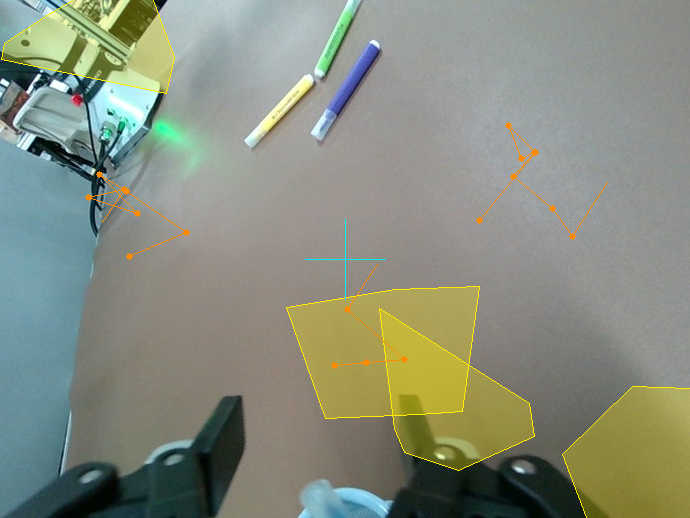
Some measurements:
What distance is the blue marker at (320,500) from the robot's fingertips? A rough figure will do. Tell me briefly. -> 2 inches, roughly.
